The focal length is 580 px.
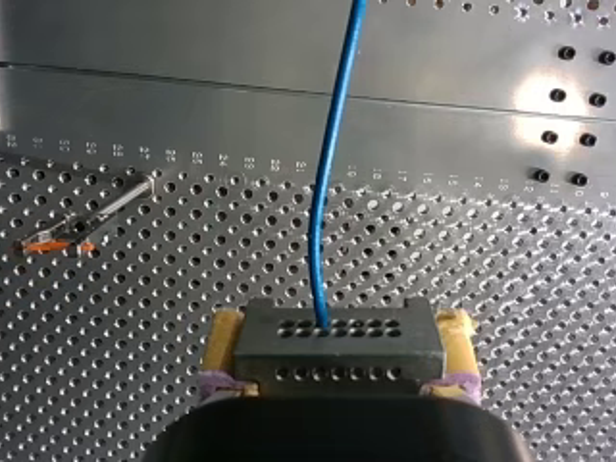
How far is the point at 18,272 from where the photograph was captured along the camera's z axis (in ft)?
1.59

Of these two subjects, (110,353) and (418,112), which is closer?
(418,112)

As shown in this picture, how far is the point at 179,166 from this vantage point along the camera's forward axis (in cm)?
45.3

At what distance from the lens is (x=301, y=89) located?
1.423ft

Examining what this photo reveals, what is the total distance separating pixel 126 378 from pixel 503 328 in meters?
0.33

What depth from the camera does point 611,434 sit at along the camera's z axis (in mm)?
510

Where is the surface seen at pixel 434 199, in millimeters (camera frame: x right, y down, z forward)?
(100, -25, 454)

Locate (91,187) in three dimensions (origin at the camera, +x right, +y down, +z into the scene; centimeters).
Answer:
(-16.8, -3.3, 46.0)

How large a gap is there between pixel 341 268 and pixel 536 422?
22.9 cm

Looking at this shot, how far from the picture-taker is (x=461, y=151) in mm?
443

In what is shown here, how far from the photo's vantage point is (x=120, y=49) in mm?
430

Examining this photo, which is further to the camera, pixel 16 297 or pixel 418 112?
pixel 16 297

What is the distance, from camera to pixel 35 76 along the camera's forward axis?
1.436ft

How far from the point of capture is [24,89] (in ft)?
1.45

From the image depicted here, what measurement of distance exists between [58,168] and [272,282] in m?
0.19

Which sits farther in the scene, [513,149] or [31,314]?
[31,314]

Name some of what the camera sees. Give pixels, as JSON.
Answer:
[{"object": "connector", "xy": [332, 339]}]

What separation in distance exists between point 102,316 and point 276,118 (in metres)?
0.22
